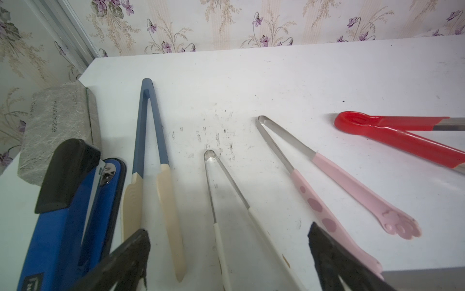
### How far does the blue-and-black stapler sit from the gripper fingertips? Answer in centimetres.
About 13.9 centimeters.

